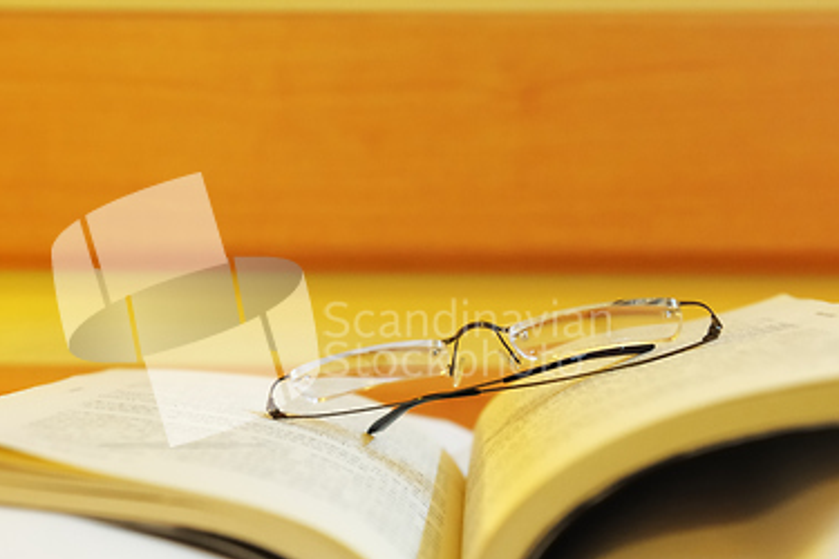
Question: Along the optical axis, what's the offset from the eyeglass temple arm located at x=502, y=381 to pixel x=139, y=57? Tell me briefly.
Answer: by 15.8 cm

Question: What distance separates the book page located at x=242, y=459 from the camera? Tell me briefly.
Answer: Around 18.4 cm.

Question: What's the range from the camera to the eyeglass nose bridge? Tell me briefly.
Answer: Somewhere near 27.4 cm.

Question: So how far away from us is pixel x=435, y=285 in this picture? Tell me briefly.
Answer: 40.4 cm from the camera.

